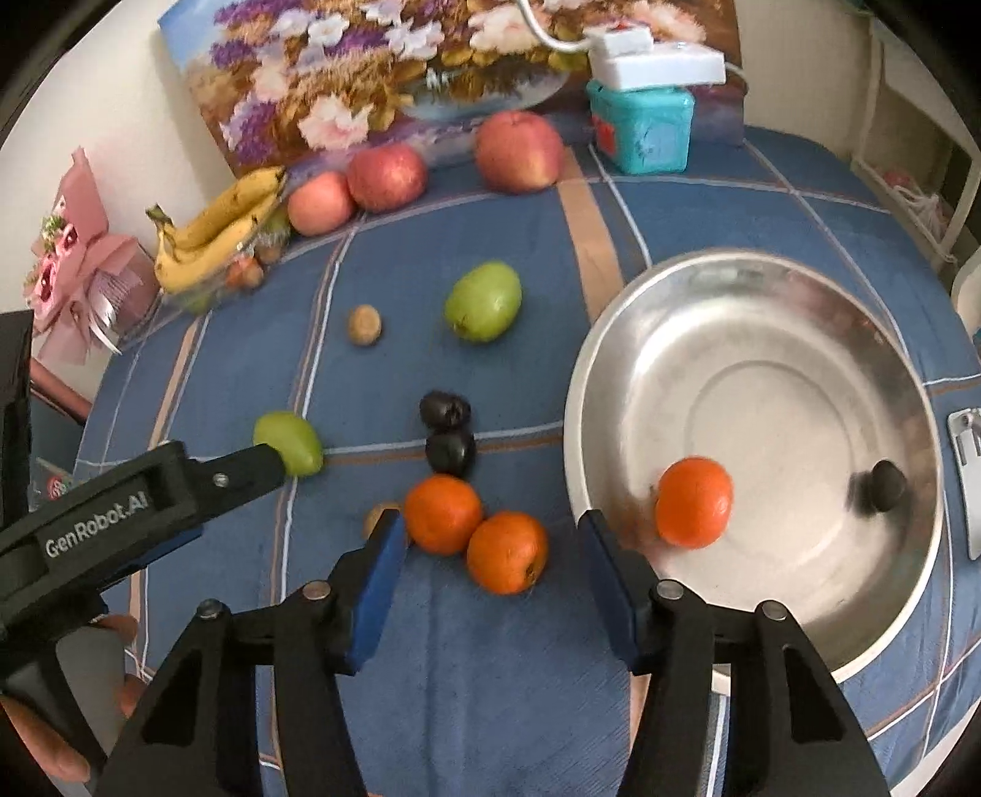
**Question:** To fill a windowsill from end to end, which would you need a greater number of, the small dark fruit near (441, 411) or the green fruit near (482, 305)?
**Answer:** the small dark fruit

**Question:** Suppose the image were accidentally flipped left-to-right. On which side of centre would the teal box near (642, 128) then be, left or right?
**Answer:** left

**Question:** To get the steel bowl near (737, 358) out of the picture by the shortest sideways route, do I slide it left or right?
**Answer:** right

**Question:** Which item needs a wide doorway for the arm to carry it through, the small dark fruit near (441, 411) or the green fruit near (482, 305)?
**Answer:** the green fruit

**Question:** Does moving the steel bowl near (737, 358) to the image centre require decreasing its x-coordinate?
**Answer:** yes

